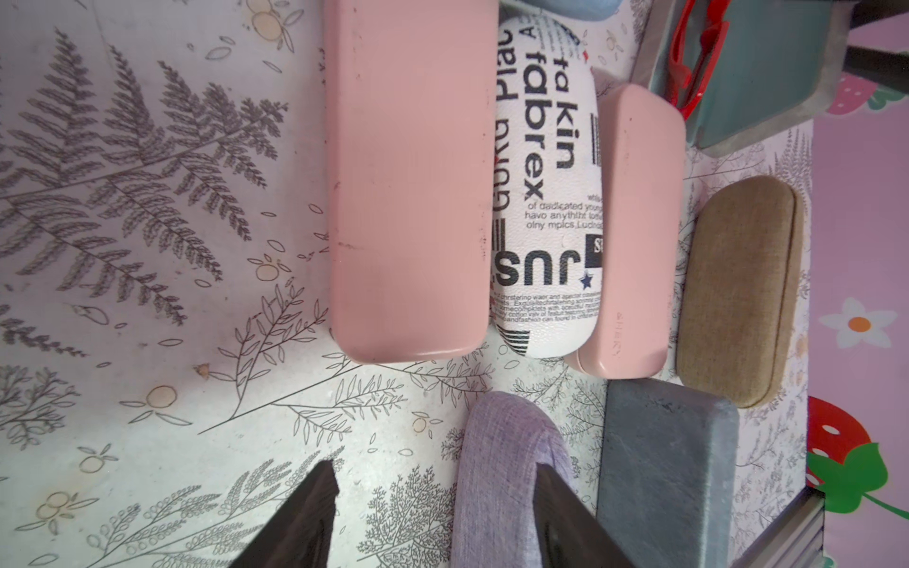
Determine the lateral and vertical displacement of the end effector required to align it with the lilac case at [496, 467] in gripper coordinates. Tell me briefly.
The gripper should go 2.3 centimetres right and 4.0 centimetres down.
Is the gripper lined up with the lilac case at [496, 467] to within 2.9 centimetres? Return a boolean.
False
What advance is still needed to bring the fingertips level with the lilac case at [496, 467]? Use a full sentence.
Only counting the approach direction, the lilac case at [496, 467] is forward of the fingertip plane by 3.1 centimetres.
